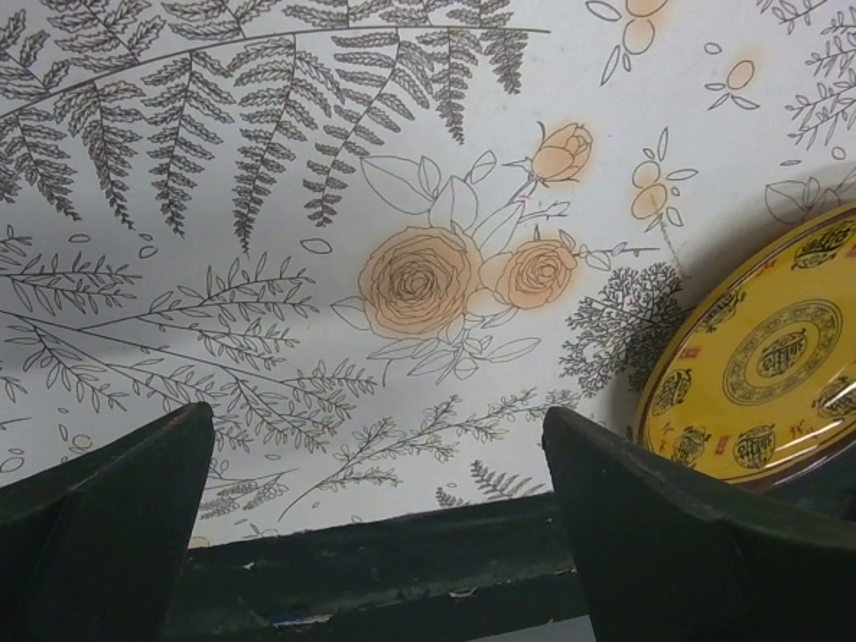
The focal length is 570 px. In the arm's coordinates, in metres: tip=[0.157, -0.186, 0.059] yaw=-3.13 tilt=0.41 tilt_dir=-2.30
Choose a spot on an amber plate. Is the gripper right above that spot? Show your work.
Amber plate: at (770, 361)
Spot straight below the gripper: (341, 335)
Offset right in the picture: about 0.185 m
Offset up in the picture: about -0.037 m
Picture right, in the arm's axes = (cos(yaw), sin(yaw)) = (cos(-3.13), sin(-3.13)) = (-1.000, -0.012)
Picture up, in the arm's axes = (-sin(yaw), cos(yaw)) = (0.012, -1.000)
Move = offset right * picture right + offset up * picture up = 0.185 * (-1.000, -0.012) + (-0.037) * (0.012, -1.000) = (-0.185, 0.035) m
Target = tip + move = (0.157, -0.186) + (-0.185, 0.035) = (-0.028, -0.151) m
Length of the move = sqrt((-0.185)^2 + 0.035^2) = 0.188 m
Lined up (within 0.02 m)? 0.188 >= 0.02, so no
